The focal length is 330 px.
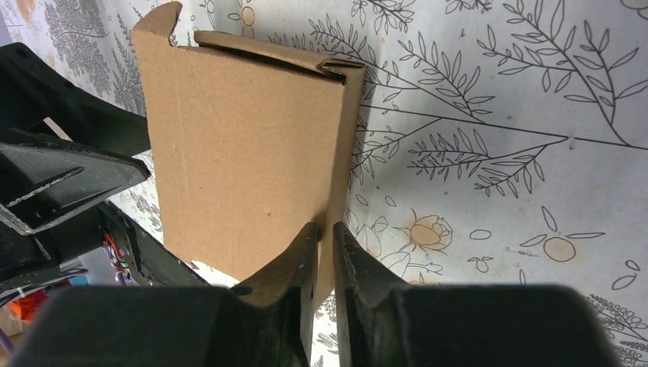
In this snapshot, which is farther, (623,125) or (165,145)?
(165,145)

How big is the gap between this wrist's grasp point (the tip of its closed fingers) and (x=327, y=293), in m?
0.047

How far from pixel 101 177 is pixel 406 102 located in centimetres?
19.9

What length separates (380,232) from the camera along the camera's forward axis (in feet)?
0.525

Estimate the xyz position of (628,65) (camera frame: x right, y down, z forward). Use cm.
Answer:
(8.0, -3.2, 8.7)

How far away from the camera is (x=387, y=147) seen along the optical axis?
0.141m

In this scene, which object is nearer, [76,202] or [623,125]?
[623,125]

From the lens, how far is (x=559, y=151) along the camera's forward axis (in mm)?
103

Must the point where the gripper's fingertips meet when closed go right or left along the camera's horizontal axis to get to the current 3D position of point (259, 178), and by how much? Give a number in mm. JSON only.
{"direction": "left", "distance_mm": 30}

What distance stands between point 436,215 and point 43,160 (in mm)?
232

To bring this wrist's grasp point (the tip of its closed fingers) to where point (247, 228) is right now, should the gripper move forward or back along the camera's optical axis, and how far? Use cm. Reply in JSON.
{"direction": "forward", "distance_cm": 1.9}

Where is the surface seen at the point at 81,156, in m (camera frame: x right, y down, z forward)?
(-0.153, -0.019, 0.204)

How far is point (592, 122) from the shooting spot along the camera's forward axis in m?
0.095

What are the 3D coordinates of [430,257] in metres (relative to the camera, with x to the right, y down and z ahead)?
(0.046, 0.031, 0.147)

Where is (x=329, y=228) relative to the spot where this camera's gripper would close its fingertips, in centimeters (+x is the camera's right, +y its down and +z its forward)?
(0.2, 0.1, 0.4)

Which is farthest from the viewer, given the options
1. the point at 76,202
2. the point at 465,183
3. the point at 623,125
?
the point at 76,202

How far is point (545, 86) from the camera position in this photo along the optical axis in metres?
0.099

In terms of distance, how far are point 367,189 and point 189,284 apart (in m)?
0.274

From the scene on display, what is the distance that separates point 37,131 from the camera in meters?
0.247

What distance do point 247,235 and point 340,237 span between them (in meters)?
0.069

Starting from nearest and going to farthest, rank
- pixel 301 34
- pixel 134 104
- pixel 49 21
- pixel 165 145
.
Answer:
pixel 301 34 → pixel 165 145 → pixel 134 104 → pixel 49 21

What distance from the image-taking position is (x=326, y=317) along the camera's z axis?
8.34 inches

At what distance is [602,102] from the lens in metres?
0.092

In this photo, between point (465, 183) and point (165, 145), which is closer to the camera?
point (465, 183)

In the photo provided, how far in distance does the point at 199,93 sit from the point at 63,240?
0.396 m

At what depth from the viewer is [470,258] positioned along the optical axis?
135 millimetres
